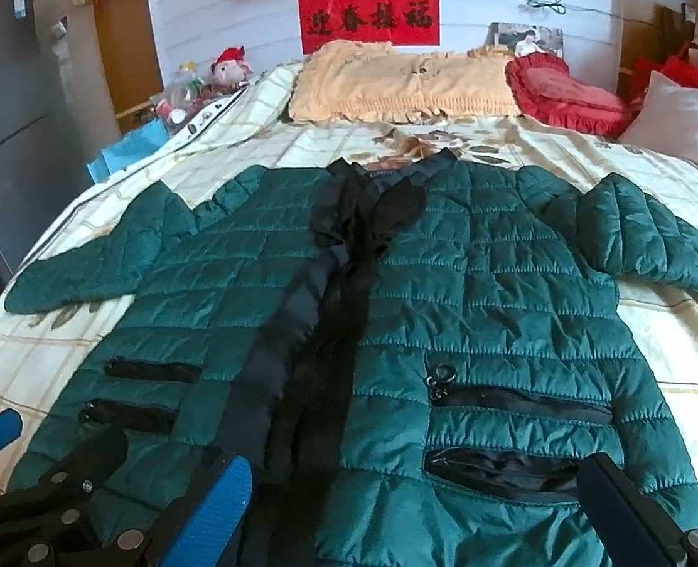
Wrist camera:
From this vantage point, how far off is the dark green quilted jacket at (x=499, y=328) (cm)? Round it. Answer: The dark green quilted jacket at (x=499, y=328) sits about 24 cm away.
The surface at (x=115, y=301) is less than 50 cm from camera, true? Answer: yes
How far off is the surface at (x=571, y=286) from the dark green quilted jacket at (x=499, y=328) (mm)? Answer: About 79 mm, straight-line.
